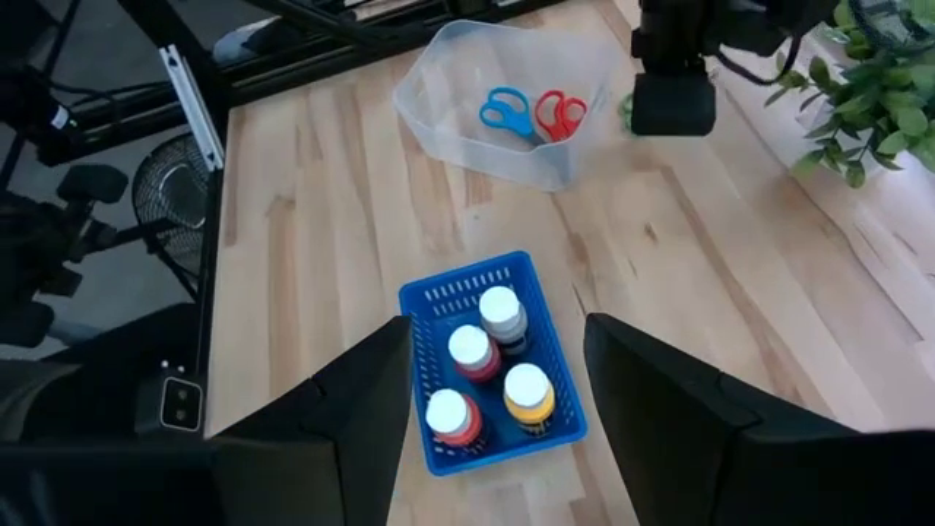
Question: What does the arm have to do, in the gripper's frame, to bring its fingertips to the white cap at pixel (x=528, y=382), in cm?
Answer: right 2.9 centimetres, down 12.1 centimetres and forward 15.6 centimetres

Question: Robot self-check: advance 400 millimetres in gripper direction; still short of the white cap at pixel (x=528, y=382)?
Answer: nope

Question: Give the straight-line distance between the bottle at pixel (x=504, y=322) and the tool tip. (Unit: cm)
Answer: 21.7 centimetres

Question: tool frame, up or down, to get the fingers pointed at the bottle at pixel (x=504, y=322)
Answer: down

